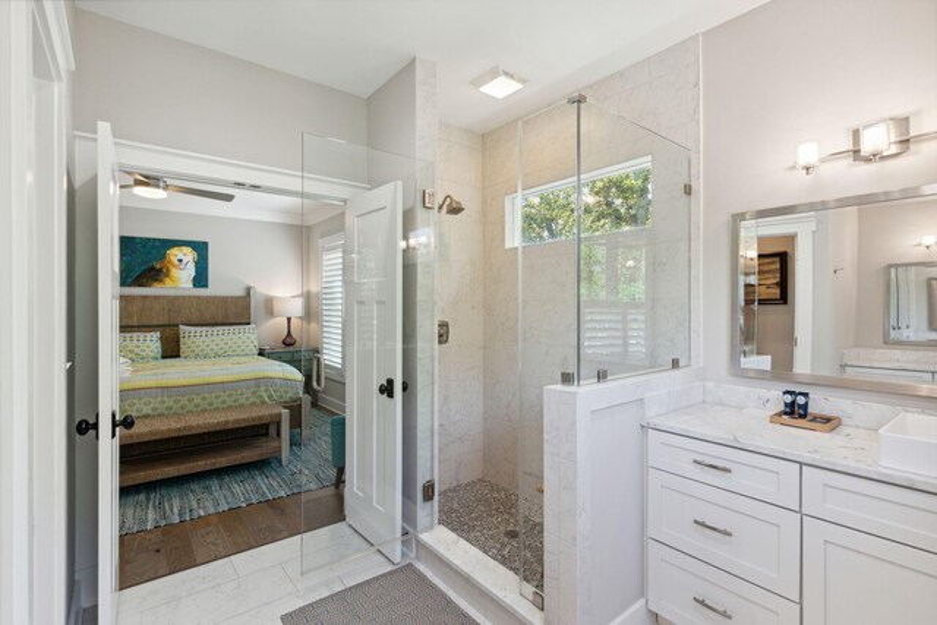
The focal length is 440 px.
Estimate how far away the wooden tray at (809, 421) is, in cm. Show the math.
Edge pixels: (770, 415), (840, 425)
Real size ≈ 29.4 cm
Apparent size = √((840 − 770)² + (425 − 415)²) = 71 px
Depth = focal length × real size ÷ apparent size = 440 × 29.4 ÷ 71 = 182.2 cm
